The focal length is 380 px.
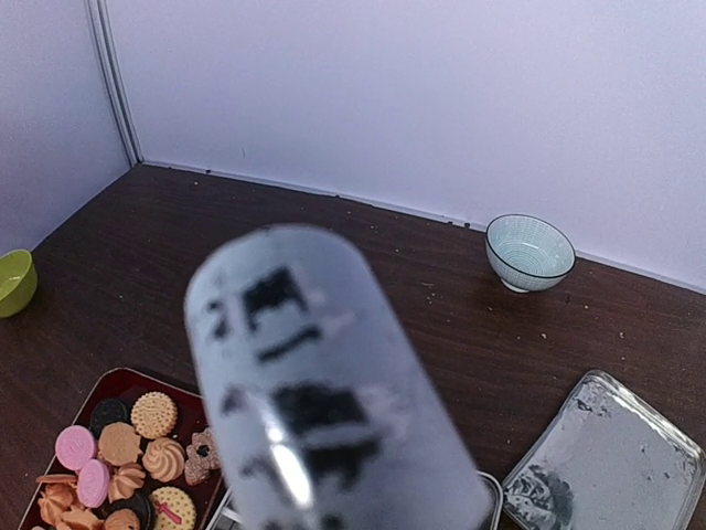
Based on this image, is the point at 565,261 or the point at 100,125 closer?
the point at 565,261

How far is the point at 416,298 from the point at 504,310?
0.104 meters

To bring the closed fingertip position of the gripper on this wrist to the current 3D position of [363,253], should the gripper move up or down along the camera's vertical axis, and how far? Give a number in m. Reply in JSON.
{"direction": "up", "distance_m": 0.065}

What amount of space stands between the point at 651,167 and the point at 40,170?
0.978 m

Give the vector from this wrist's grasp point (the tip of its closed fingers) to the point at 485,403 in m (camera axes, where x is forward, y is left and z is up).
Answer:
(0.230, -0.118, -0.079)

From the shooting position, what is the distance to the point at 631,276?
1.468 ft

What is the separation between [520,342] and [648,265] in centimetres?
30.1

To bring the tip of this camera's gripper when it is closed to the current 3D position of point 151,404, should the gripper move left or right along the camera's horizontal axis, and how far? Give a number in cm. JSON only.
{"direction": "left", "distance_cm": 19.5}

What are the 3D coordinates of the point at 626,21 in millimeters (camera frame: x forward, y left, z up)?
(288, -305, 274)

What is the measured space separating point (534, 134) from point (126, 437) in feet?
1.836

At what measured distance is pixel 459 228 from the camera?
1.693 feet

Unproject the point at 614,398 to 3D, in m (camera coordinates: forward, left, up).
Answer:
(0.311, -0.269, -0.143)

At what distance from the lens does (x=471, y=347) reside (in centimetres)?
37.0

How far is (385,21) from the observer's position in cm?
39.9

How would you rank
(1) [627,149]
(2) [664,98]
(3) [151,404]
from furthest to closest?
1. (1) [627,149]
2. (2) [664,98]
3. (3) [151,404]

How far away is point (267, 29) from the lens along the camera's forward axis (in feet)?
1.477

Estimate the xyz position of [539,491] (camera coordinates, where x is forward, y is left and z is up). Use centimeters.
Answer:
(25.2, -15.5, -19.6)

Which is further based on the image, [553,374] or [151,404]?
[553,374]

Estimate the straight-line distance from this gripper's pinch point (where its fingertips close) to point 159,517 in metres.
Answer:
0.257

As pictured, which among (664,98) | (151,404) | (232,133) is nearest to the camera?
(151,404)

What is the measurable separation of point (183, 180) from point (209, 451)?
1.648ft

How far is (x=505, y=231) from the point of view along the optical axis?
17.29 inches

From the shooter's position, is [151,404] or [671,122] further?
[671,122]

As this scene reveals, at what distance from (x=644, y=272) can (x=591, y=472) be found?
1.145 feet

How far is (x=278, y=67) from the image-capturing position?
0.486 meters

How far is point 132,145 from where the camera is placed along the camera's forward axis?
2.237 feet

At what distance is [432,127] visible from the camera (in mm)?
471
